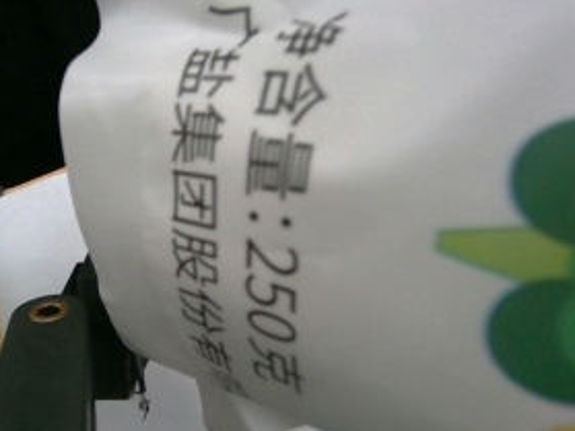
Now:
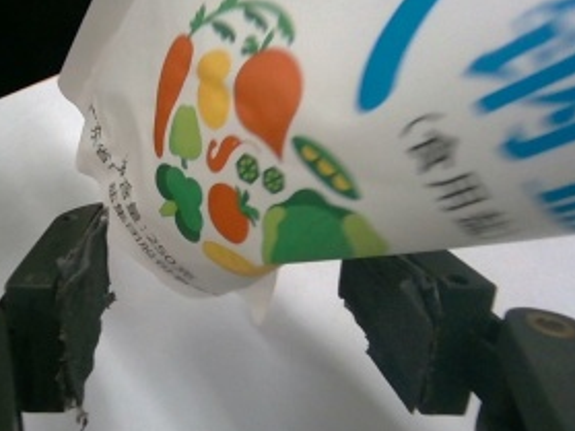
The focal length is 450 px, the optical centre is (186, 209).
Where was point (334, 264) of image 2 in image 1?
hidden
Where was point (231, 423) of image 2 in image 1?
out of view
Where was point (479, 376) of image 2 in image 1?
on the gripper
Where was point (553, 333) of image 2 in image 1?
on the gripper
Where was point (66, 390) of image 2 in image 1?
on the gripper
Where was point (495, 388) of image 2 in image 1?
on the gripper
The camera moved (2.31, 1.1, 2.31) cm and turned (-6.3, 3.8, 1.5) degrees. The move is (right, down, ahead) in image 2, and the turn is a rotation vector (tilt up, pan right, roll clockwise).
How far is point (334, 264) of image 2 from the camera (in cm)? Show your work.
Match in image 1: hidden, so can't triangulate
Estimated depth: about 17.3 cm
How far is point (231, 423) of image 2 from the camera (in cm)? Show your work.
Match in image 1: out of view, so can't triangulate
Estimated depth: about 13.8 cm
